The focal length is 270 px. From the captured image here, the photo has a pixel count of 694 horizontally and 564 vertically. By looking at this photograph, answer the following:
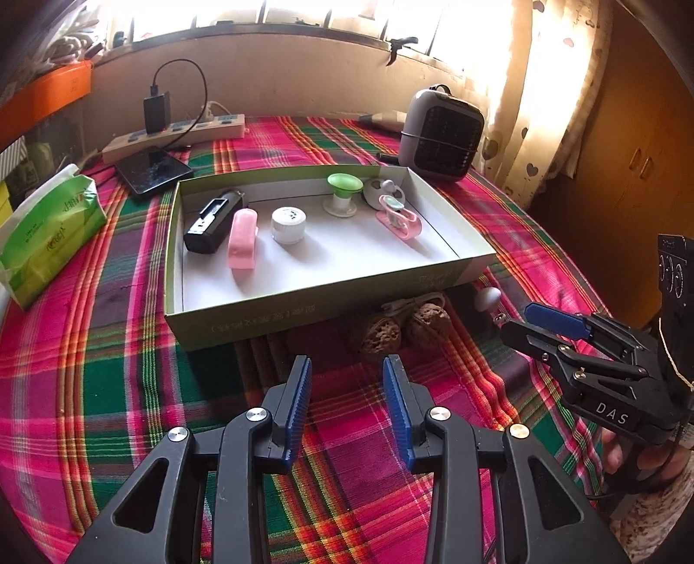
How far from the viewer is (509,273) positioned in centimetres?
25.1

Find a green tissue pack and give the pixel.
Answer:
(48,230)

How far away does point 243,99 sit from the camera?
0.42 metres

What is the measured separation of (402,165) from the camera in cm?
34.4

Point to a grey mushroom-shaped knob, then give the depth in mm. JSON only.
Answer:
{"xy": [487, 298], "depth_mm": 187}

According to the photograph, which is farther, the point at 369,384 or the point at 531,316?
the point at 531,316

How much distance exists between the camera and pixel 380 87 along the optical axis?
1.629ft

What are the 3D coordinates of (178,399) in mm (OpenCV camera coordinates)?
(-91, 57, 116)

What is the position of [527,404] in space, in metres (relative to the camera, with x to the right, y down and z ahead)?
(0.135, 0.082, 0.154)

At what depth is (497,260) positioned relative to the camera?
0.851 ft

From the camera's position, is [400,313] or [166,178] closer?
[400,313]

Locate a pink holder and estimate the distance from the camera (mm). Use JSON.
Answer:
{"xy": [397, 213], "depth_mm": 231}

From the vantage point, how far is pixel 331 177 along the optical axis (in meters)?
0.23

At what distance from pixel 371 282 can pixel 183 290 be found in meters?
0.12

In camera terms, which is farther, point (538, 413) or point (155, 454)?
point (538, 413)

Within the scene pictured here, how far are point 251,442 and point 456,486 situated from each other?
2.17 inches

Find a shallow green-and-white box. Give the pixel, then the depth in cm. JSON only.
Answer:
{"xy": [304, 317], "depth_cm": 15.2}

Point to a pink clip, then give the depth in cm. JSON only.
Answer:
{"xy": [243, 239], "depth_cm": 16.7}

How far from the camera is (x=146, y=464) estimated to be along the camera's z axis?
0.153 feet

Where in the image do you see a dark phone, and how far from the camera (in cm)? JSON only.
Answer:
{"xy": [152, 169], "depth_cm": 23.8}

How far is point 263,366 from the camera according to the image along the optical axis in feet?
0.46

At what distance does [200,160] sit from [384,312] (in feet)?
1.00

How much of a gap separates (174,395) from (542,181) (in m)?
1.12
